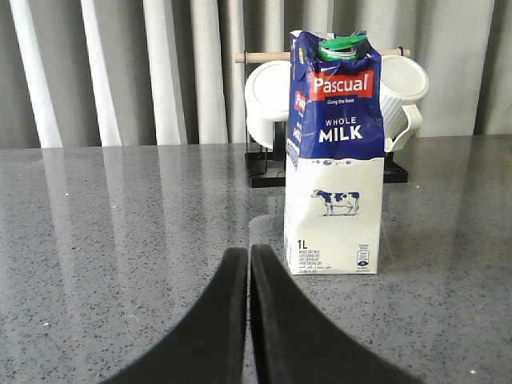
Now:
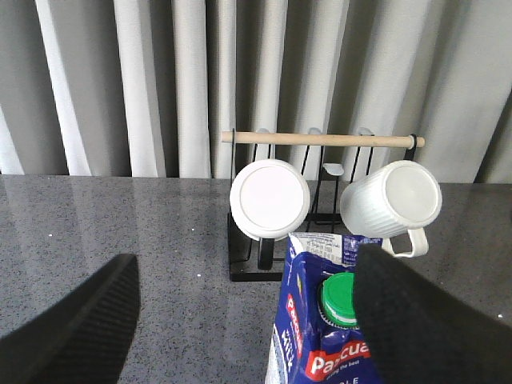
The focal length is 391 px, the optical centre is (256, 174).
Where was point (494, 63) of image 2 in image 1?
[469, 16]
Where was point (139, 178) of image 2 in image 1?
[164, 144]
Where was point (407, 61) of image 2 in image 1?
[391, 15]
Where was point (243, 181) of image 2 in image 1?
[255, 77]
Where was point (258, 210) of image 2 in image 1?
[269, 97]
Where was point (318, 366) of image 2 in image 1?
[318, 84]
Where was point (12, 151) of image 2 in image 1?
[53, 124]
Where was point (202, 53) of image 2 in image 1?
[215, 21]
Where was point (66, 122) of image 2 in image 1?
[101, 92]
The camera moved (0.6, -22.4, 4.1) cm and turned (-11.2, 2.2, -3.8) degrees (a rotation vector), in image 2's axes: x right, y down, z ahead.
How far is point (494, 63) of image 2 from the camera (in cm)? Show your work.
Same point in image 1: (469, 16)
Lens distortion: small
Without the rotation = (469, 16) rotated by (11.2, -2.2, 3.8) degrees = (484, -61)
Disparity in y = -61 - 63 = -124 px
Pixels from centre = -61 - 174 = -235 px
Depth = (focal length · move down - pixels from centre · move ahead) / disparity = (391 · (-22.4) - (-235) · 4.1) / (-124) = (-8758.4 - (-963.5)) / (-124) = -7794.9 / (-124) = 62.9 cm
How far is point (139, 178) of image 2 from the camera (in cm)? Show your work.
Same point in image 1: (164, 144)
Lens distortion: small
Without the rotation = (164, 144) rotated by (11.2, -2.2, 3.8) degrees = (149, 57)
Disparity in y = 57 - 178 = -121 px
Pixels from centre = 57 - 174 = -117 px
Depth = (focal length · move down - pixels from centre · move ahead) / disparity = (391 · (-22.4) - (-117) · 4.1) / (-121) = (-8758.4 - (-479.7)) / (-121) = -8278.7 / (-121) = 68.4 cm
